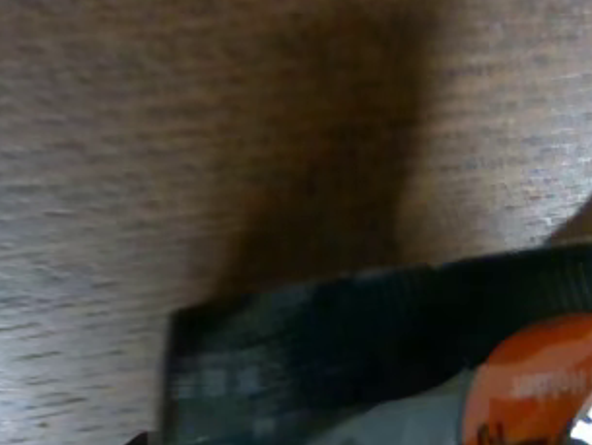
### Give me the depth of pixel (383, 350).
The depth is 55 millimetres.

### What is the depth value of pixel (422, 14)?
The camera is 68 millimetres from pixel (422, 14).

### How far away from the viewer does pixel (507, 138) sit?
Depth: 74 millimetres.

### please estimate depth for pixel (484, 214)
It's about 79 millimetres away.

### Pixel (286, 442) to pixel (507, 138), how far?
Roughly 44 millimetres.

